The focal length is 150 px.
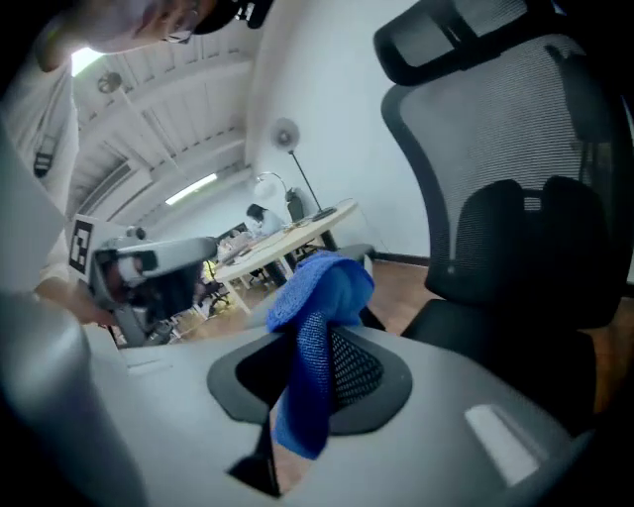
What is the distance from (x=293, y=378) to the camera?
8.2 cm

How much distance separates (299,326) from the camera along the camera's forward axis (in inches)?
3.49

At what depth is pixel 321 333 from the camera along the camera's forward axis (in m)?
0.087

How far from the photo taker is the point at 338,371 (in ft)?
0.263

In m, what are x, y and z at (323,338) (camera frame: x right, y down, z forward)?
(0.004, 0.056, 0.087)

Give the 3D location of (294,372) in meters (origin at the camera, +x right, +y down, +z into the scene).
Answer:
(-0.015, 0.082, 0.083)

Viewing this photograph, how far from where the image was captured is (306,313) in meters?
0.091

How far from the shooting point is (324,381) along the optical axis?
0.257 ft

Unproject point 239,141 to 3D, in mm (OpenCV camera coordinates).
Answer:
(-1360, -1909, 2093)

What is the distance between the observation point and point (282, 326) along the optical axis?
0.086 m

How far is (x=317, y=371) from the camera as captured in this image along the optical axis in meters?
0.080

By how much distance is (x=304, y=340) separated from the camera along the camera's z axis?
86 millimetres
